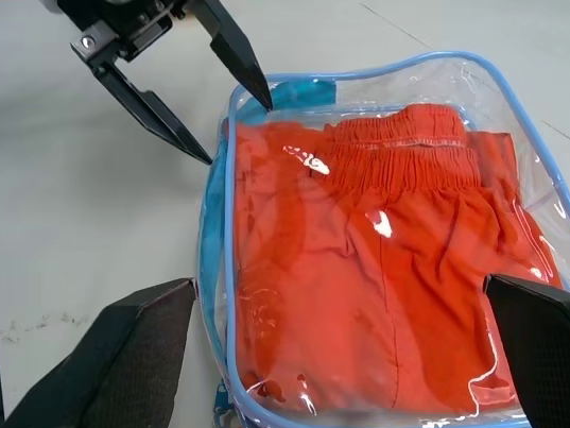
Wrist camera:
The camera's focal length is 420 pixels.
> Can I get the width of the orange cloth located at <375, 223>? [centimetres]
~16.0 centimetres
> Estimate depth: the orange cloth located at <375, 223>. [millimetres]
~213 millimetres
